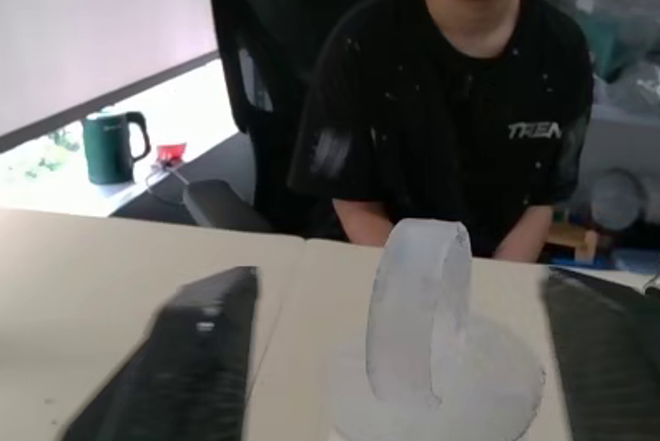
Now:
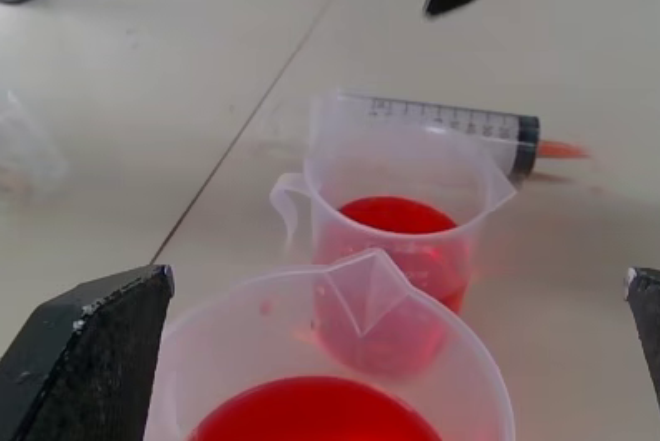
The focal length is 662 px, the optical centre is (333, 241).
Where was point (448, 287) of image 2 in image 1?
out of view
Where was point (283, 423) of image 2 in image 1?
out of view
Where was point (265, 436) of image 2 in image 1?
out of view
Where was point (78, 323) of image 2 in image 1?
on the gripper
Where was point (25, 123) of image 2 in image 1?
out of view
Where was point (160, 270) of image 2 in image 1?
on the gripper
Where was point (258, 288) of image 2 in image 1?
out of view
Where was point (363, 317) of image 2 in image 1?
out of view
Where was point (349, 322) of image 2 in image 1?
out of view
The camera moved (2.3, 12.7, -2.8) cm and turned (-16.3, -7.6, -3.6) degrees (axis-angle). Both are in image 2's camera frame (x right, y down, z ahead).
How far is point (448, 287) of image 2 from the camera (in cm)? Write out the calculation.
Same point in image 1: out of view, so can't triangulate
Estimated depth ≈ 26.7 cm
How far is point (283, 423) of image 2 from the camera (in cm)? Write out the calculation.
Same point in image 1: out of view, so can't triangulate
Estimated depth ≈ 22.3 cm
